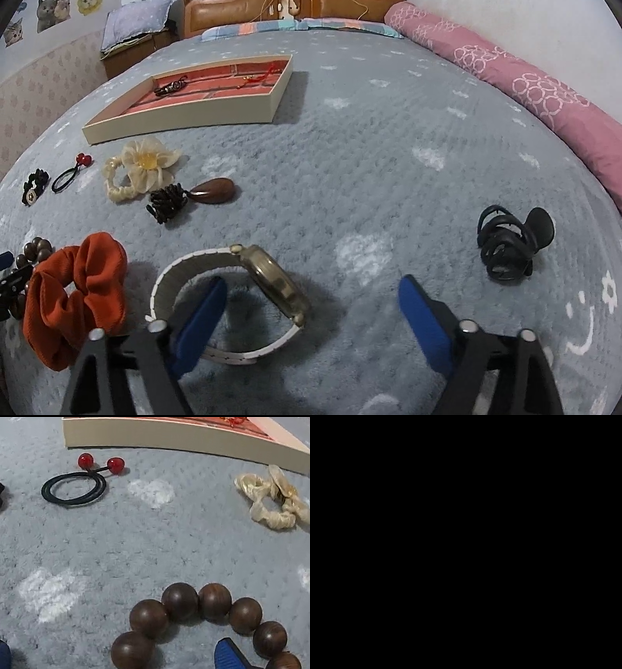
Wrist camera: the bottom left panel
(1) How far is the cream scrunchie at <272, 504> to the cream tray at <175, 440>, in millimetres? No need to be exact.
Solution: 125
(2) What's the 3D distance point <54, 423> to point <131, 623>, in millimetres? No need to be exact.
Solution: 324
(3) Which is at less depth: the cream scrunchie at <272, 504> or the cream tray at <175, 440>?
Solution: cream scrunchie
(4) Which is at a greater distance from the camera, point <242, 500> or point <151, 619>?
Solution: point <242, 500>
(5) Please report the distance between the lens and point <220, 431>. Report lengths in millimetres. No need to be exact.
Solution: 258
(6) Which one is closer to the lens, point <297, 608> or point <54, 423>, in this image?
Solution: point <297, 608>
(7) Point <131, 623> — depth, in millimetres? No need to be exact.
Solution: 113
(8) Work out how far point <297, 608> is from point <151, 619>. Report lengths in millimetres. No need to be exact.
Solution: 103
